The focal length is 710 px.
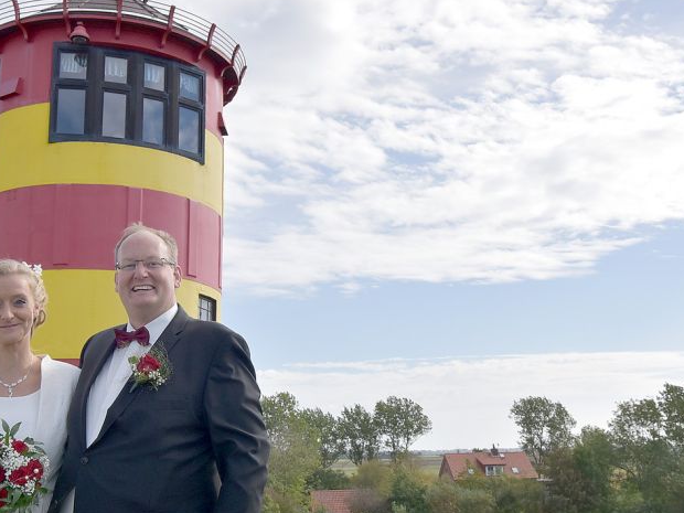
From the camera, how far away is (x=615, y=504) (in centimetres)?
3093

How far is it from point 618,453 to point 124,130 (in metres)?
28.8

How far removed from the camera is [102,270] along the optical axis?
29.9 ft

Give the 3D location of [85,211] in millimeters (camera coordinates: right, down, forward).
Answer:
(-3303, -579, 9130)

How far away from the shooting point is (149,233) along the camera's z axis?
10.2 feet

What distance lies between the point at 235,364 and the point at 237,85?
362 inches

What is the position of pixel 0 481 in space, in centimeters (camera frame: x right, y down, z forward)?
(-140, 92, 287)

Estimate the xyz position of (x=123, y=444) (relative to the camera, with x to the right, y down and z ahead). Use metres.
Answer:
(-0.87, 0.74, 2.79)

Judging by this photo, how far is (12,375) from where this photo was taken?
3.24 m

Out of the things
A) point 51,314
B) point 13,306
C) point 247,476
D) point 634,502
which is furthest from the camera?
point 634,502

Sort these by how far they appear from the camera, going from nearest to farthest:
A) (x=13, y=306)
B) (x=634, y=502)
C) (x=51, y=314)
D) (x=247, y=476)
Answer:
(x=247, y=476), (x=13, y=306), (x=51, y=314), (x=634, y=502)

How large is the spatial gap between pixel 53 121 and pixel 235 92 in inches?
124

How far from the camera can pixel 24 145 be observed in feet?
30.8

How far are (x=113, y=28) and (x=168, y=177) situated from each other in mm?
2117

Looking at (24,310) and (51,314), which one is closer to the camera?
(24,310)

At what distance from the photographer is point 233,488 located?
260 cm

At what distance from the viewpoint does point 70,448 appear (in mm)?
2963

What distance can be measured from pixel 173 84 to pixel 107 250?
8.35 feet

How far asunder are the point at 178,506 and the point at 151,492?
0.12m

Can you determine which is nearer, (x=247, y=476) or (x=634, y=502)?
(x=247, y=476)

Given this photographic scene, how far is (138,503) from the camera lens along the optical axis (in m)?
2.70

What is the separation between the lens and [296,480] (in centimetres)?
2755

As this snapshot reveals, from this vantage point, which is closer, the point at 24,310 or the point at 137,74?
the point at 24,310
